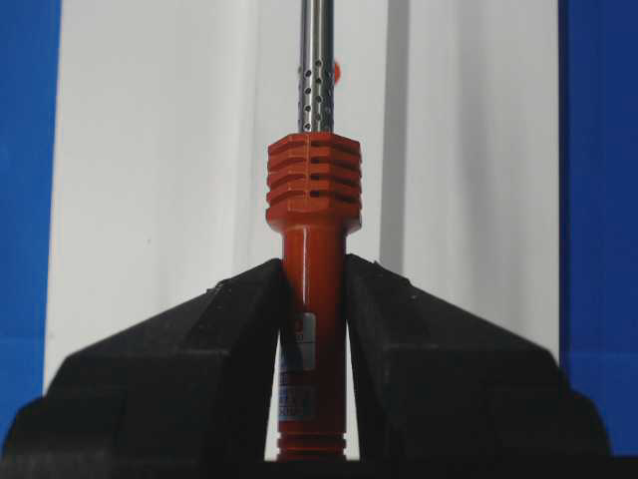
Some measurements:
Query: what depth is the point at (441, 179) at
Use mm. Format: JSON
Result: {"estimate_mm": 292}
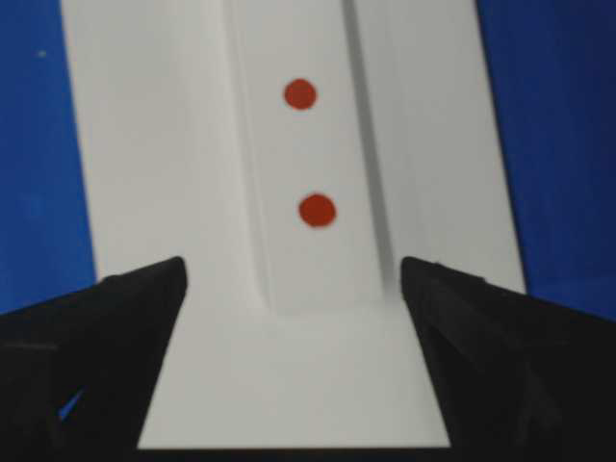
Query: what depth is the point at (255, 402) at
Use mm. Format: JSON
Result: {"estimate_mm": 313}
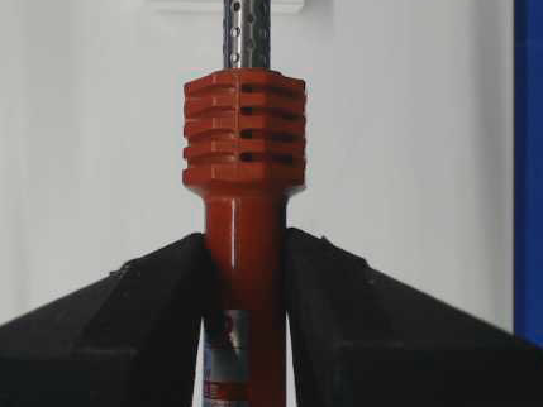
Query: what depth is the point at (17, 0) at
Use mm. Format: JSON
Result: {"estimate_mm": 297}
